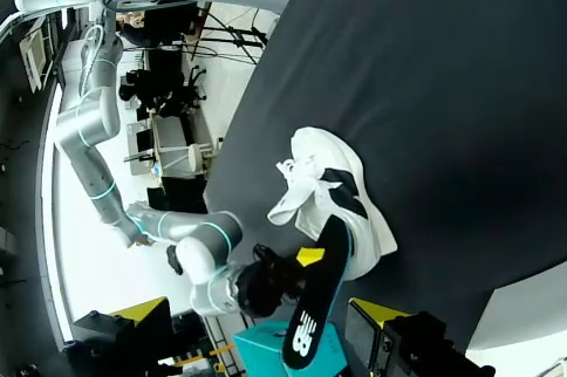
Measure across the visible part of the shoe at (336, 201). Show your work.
Real size ~ 14.7 cm
Edges: (310, 237), (363, 168)
Apparent size = sqrt((363 - 310)**2 + (237 - 168)**2) = 87 px
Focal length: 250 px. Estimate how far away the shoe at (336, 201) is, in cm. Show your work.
Distance from the camera = focal length * real size / apparent size = 250 * 14.7 / 87 = 42.2 cm
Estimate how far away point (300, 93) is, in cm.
48.0
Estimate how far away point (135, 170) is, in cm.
337.7
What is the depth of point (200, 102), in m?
3.43
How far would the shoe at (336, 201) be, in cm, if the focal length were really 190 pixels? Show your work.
Distance from the camera = focal length * real size / apparent size = 190 * 14.7 / 87 = 32.1 cm
